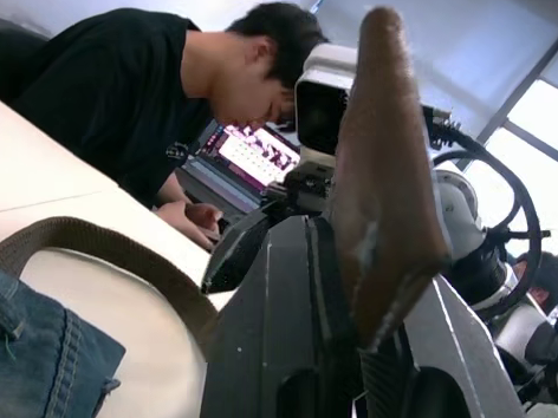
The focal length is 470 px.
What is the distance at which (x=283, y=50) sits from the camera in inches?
34.63

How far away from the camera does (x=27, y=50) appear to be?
2.866 feet

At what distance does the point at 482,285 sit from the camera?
12.31 inches

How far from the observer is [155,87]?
2.874 feet

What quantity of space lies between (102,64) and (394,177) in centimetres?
87.4

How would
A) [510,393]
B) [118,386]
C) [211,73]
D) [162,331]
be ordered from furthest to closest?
1. [211,73]
2. [162,331]
3. [118,386]
4. [510,393]

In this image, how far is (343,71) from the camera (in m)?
0.248

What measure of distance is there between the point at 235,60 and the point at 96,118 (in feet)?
0.895

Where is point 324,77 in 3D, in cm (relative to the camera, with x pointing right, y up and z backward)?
(2.4, 6.8, -24.4)

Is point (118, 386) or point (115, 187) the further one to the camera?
point (115, 187)

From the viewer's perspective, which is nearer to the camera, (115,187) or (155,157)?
(115,187)

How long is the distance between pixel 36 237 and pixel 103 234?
0.207 ft

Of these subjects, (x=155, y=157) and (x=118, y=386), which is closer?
(x=118, y=386)

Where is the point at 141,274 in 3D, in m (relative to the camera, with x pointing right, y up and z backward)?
(-0.126, -0.060, -0.432)

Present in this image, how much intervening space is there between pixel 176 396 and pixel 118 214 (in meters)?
0.306

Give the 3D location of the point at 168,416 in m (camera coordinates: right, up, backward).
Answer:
(-0.070, -0.131, -0.292)

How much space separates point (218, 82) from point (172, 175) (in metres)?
0.224

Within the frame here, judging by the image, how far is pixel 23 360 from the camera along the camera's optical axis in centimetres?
22.9

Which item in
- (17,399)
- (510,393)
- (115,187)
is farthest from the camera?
(115,187)

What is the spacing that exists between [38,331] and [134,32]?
2.395 ft

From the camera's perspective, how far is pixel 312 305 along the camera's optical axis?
0.066 meters

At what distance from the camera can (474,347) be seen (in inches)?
2.55

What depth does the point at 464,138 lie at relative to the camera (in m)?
0.229
